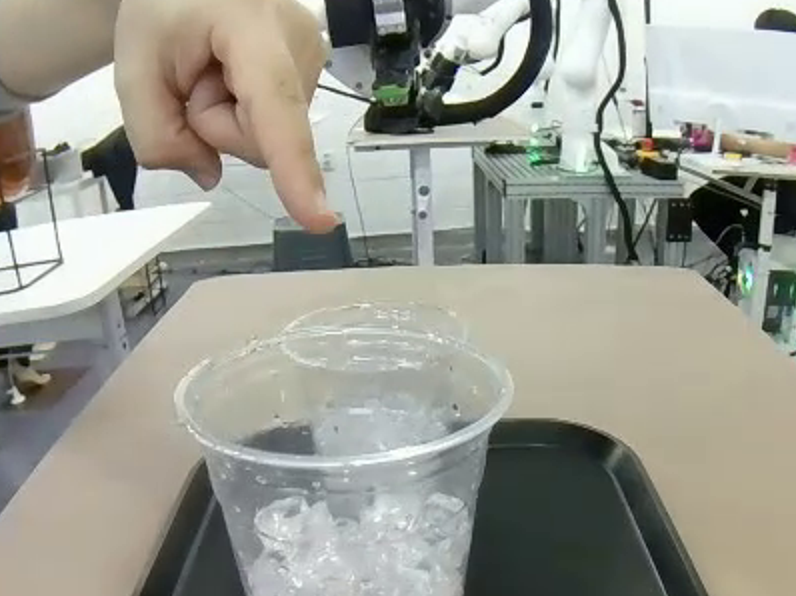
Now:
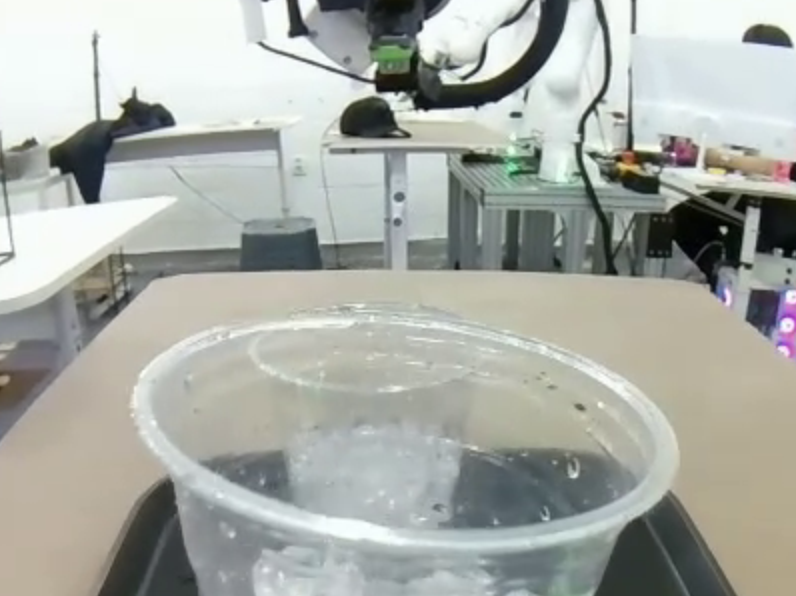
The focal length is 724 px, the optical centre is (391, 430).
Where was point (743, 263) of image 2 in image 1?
[761, 245]
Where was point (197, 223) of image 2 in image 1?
[230, 221]
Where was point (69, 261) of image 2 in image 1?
[115, 266]
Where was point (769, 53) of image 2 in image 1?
[778, 38]
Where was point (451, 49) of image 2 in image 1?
[468, 45]
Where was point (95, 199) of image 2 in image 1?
[128, 200]
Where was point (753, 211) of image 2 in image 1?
[769, 193]
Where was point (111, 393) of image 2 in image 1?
[163, 383]
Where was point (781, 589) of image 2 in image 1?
[725, 531]
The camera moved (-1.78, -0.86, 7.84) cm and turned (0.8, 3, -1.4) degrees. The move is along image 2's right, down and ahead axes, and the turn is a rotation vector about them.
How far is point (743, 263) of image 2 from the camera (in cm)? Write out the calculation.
Match in image 1: (761, 245)
Lens distortion: too large to triangulate
Depth by eye ≈ 226.6 cm
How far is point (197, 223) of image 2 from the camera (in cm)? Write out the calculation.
Match in image 1: (230, 221)
Lens distortion: too large to triangulate
Depth by eye ≈ 362.4 cm
